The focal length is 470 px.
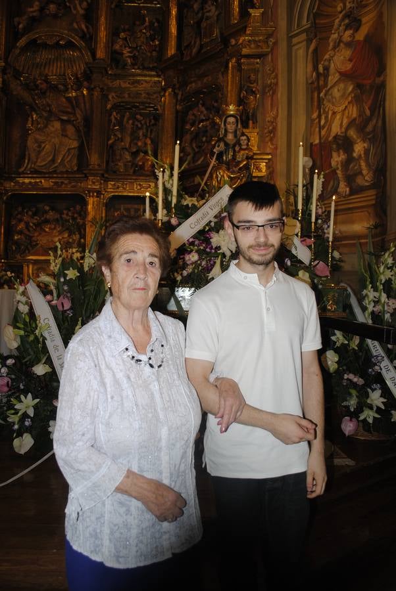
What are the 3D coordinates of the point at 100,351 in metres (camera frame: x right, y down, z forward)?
(-0.28, 0.16, 1.37)

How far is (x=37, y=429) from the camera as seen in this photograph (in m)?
3.12

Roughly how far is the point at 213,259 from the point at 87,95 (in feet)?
27.8

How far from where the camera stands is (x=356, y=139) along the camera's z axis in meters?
6.59

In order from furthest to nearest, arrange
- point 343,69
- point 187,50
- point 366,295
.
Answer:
point 187,50, point 343,69, point 366,295

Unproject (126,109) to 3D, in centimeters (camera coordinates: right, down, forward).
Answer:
(-154, -403, 1009)

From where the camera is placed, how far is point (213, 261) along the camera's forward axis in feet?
10.2

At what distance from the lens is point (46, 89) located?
10094 mm

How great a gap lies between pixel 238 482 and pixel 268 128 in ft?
23.7

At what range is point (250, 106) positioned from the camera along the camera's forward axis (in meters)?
8.02

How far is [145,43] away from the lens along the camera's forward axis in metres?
10.0

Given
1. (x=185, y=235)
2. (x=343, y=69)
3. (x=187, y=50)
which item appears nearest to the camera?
(x=185, y=235)

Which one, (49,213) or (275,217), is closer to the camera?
(275,217)

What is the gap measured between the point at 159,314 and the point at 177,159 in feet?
5.78

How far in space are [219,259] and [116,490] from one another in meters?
1.88

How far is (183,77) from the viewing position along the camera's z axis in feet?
31.3

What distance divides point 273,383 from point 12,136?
34.2ft

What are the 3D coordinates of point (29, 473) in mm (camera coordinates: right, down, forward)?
(-1079, 1142, 3000)

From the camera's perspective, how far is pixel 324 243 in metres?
3.65

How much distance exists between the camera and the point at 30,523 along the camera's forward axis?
7.83ft

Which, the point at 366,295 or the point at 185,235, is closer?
the point at 185,235

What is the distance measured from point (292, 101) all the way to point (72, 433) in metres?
7.42

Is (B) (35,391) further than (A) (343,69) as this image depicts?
No
